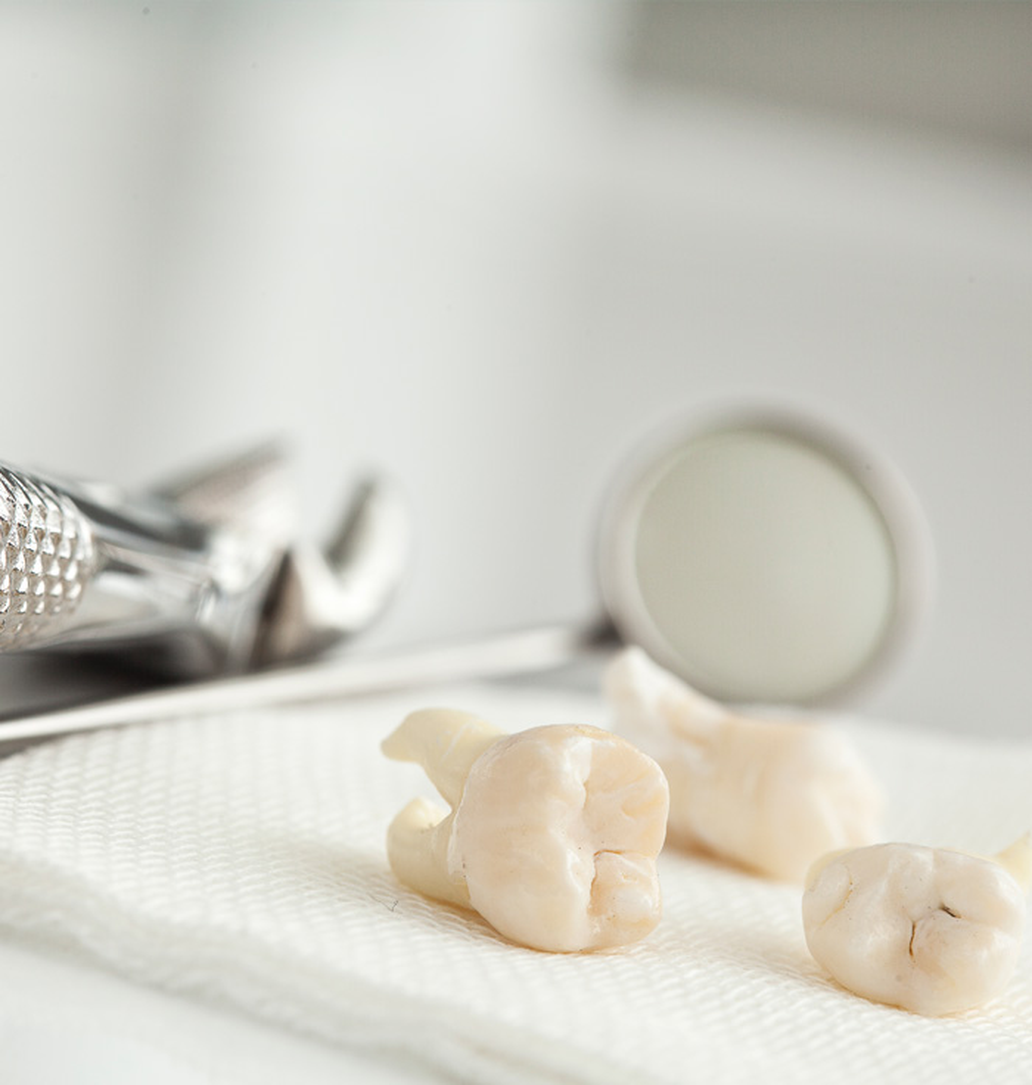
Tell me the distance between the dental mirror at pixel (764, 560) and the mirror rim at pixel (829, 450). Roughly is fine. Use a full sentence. The 3D distance between the dental mirror at pixel (764, 560) and the mirror rim at pixel (829, 450) comes to 10 mm.
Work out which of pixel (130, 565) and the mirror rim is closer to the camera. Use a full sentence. Looking at pixel (130, 565) and the mirror rim, what sits nearer the lens is pixel (130, 565).
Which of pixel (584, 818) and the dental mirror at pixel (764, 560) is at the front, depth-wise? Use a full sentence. Checking pixel (584, 818) against the dental mirror at pixel (764, 560), the one with less depth is pixel (584, 818).
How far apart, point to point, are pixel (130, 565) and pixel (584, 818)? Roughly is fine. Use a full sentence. Measured point to point, pixel (130, 565) and pixel (584, 818) are 31 mm apart.
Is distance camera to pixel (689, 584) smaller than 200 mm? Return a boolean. True
